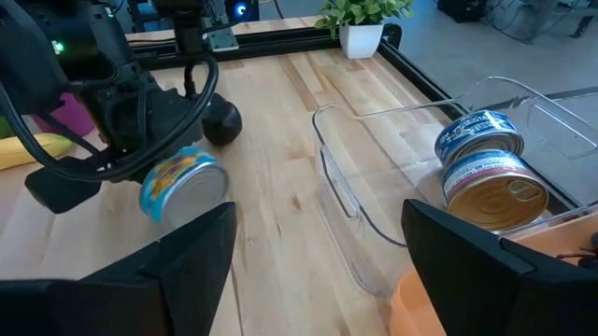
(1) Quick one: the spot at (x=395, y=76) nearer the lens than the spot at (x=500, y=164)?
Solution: no
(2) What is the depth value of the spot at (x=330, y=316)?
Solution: 0.262 m
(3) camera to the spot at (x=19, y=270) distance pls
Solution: 0.286 m
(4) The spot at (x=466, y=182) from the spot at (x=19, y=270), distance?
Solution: 0.430 m
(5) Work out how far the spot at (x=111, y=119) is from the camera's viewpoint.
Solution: 0.244 m
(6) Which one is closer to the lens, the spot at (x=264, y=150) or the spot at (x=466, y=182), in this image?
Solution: the spot at (x=466, y=182)
